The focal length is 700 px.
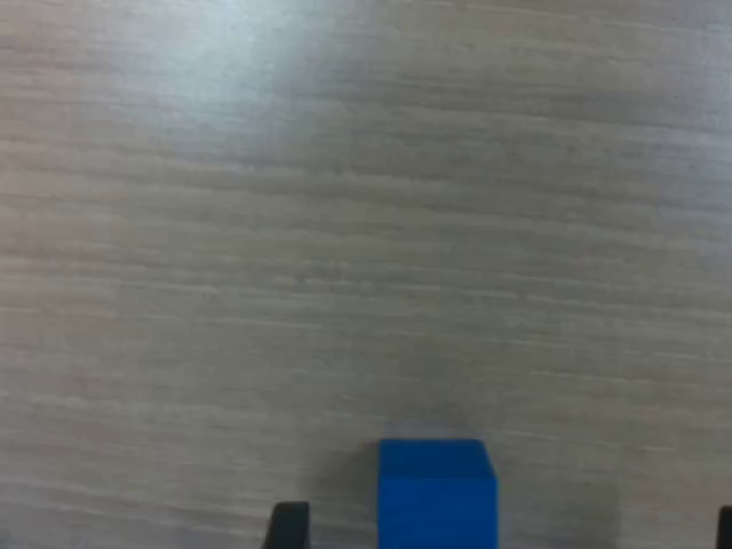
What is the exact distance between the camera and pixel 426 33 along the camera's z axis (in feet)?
0.540

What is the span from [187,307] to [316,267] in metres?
0.033

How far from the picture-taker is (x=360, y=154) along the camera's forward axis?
16.7 cm

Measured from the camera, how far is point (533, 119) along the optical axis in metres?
0.166

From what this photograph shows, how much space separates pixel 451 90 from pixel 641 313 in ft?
0.230

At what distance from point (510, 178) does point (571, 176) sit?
1.4 cm

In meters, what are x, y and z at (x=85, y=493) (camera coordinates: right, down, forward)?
(-0.070, 0.054, 0.176)

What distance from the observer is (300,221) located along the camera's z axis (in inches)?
6.66

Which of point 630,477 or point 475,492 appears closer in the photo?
point 475,492

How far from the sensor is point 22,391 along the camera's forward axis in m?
0.174

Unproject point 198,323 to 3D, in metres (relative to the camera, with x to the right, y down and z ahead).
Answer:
(-0.041, 0.011, 0.172)

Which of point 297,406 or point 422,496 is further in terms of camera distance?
point 297,406

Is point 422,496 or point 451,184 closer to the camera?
point 422,496

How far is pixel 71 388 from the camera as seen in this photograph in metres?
0.174

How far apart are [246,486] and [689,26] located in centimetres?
15.2

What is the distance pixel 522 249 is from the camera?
0.553 ft

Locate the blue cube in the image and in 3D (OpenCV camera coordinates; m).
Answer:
(437, 491), at (0.015, 0.045, 0.147)

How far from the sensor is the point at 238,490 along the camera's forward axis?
17.5 centimetres
